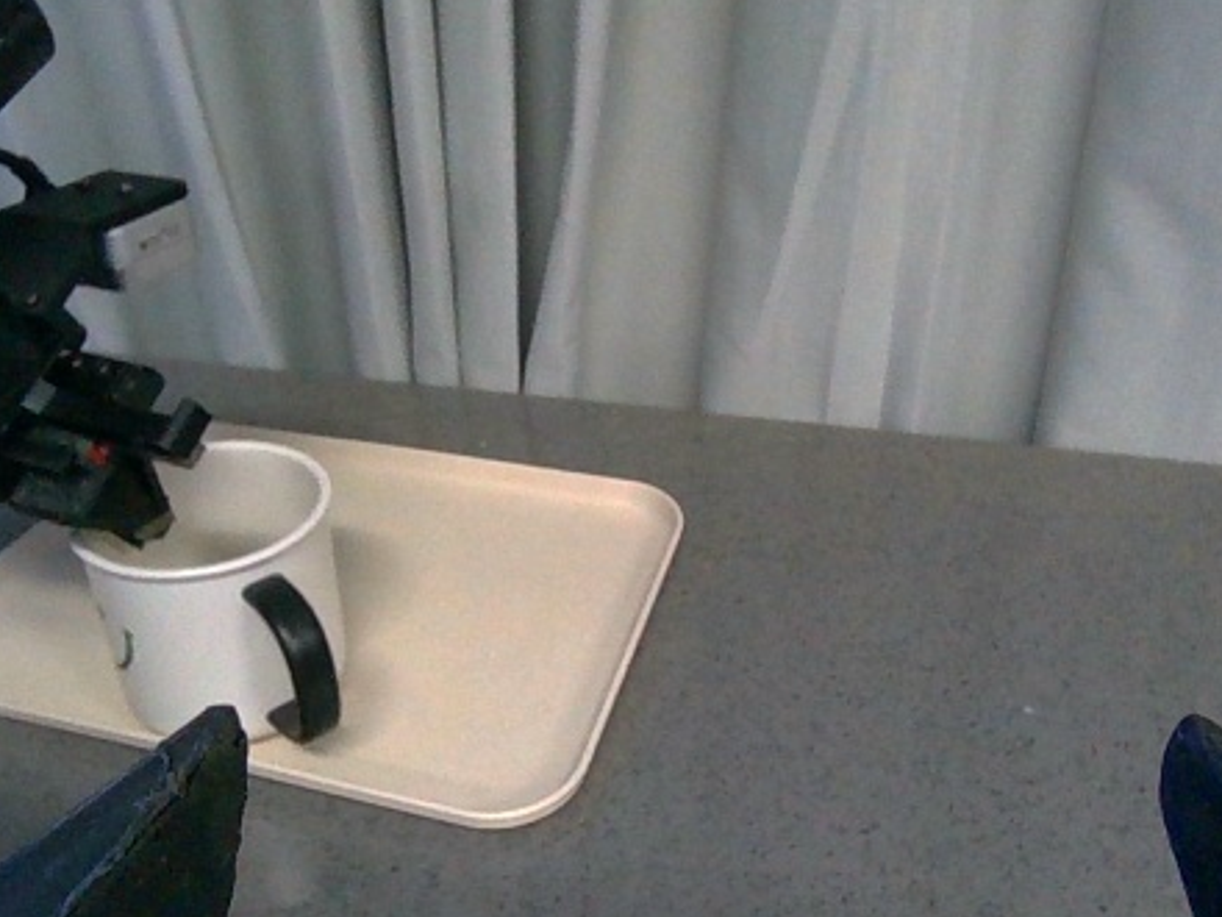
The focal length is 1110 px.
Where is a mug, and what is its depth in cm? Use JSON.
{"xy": [220, 615], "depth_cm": 38.7}
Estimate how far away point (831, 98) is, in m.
0.52
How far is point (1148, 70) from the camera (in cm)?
49.3
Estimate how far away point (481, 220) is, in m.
0.62
